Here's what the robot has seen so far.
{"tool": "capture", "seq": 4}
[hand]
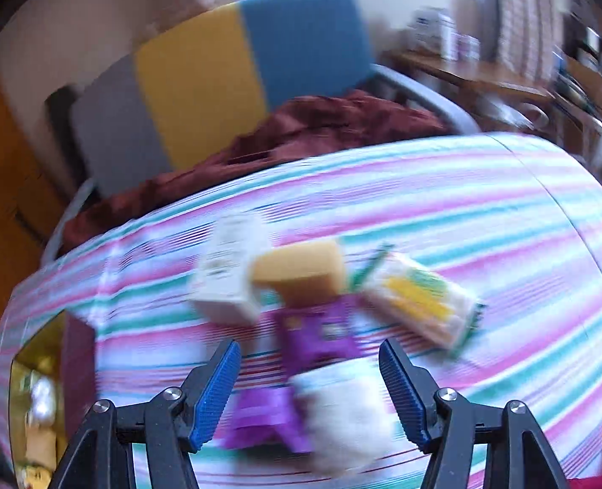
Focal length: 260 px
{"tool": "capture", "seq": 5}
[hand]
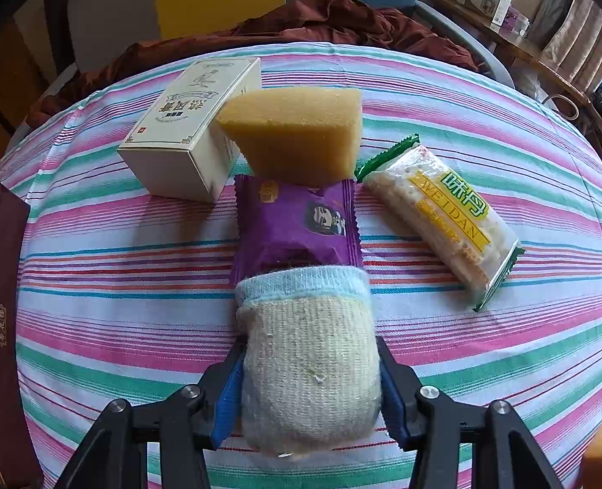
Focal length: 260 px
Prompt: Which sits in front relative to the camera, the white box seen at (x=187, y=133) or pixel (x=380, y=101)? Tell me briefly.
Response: The white box seen at (x=187, y=133).

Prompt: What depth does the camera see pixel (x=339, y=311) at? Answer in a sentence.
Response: That's 8.7 cm.

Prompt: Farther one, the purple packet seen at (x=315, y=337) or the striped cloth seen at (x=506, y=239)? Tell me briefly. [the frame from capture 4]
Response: Probably the striped cloth.

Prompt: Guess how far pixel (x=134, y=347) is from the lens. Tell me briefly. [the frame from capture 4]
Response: Somewhere near 22.3 cm.

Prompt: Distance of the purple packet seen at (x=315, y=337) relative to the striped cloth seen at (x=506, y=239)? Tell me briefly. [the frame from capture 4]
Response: Somewhere around 22.8 cm.

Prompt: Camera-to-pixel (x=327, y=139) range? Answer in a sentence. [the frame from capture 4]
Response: Pixel (x=327, y=139) sits about 48.0 cm away.

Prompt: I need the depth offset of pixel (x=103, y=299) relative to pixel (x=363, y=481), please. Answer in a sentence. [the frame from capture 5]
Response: It's 4.0 cm farther away.

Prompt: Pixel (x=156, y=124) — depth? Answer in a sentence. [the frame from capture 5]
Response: It's about 11.5 cm away.

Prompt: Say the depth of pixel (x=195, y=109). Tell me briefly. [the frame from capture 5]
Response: About 11.8 cm.

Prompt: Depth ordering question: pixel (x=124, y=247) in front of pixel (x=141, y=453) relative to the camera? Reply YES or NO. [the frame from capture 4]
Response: NO

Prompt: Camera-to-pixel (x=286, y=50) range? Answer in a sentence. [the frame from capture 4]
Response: It's about 63.6 cm away.

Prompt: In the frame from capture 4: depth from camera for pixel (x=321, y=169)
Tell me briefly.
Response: 34.5 cm, roughly.

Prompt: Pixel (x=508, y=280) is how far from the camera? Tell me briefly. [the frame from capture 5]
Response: Roughly 12.8 cm from the viewpoint.

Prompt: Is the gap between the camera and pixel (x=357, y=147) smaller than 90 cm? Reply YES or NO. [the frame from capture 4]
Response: YES

